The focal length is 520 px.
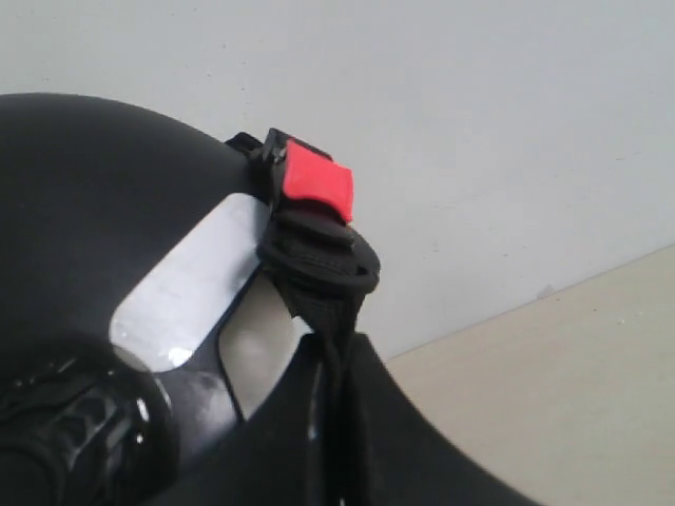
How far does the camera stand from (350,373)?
0.10 metres

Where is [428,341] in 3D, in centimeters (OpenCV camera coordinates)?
(11.9, 14.0, 66.9)

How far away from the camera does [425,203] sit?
1.873 ft

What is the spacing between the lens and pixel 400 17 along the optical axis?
47.5 centimetres

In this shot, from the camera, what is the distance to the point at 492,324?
0.63m

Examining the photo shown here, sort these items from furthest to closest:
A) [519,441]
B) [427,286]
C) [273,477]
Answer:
1. [427,286]
2. [519,441]
3. [273,477]

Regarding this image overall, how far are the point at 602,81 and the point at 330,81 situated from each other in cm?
25.0

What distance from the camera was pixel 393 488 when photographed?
62 mm

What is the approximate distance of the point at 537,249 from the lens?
568 mm

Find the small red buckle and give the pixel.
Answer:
(316, 181)

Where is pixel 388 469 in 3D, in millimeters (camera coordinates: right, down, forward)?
(7, 30, 67)

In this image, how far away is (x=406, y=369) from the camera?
67.5cm

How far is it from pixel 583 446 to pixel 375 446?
1.328ft

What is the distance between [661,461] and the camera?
0.35 metres

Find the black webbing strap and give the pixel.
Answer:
(316,265)

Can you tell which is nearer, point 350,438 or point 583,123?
point 350,438

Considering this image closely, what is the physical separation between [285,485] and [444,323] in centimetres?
60.9

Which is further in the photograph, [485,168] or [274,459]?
[485,168]

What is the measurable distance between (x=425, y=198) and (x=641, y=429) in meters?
0.29
